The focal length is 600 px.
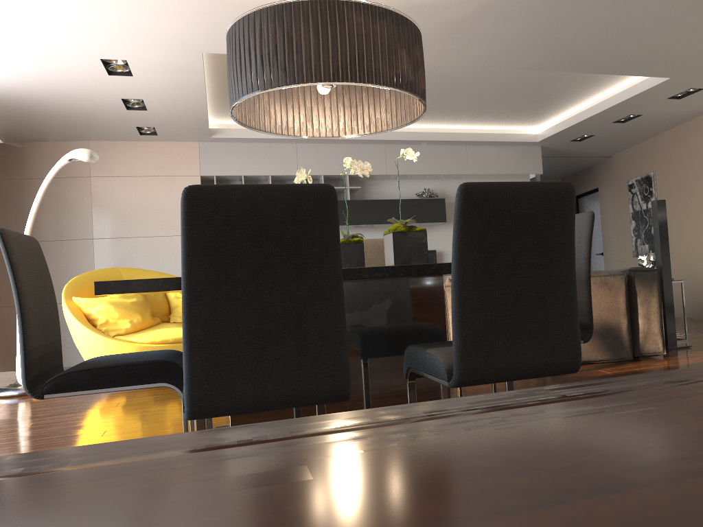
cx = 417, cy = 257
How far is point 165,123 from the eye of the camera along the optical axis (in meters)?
6.29

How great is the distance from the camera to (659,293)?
4625 millimetres

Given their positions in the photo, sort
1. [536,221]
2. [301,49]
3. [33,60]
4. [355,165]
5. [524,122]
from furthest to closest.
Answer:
[524,122], [33,60], [355,165], [301,49], [536,221]

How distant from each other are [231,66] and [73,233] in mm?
5413

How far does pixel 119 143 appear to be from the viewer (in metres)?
6.86

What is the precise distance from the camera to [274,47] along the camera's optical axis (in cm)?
213

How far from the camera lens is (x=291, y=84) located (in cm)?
211

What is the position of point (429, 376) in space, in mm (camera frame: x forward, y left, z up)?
(1882, -35, -371)

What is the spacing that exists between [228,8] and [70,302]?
8.83 feet

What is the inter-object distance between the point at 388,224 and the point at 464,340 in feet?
20.2

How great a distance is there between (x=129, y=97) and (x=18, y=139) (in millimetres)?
2088

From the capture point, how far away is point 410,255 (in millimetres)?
2496

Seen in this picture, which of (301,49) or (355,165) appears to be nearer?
(301,49)

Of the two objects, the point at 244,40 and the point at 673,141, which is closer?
the point at 244,40

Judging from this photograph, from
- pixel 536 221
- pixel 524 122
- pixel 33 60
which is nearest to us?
pixel 536 221

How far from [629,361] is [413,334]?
8.66 feet

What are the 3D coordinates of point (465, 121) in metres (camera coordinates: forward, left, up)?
(7.66, -0.61, 1.73)

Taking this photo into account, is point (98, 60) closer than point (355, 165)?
No

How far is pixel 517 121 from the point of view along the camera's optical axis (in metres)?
7.86

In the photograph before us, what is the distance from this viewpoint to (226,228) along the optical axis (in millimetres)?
1451

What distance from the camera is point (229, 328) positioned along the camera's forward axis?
1.47m

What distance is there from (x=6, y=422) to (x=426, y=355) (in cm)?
319

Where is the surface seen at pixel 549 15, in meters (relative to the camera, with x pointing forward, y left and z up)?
(4.23, -0.92, 1.69)
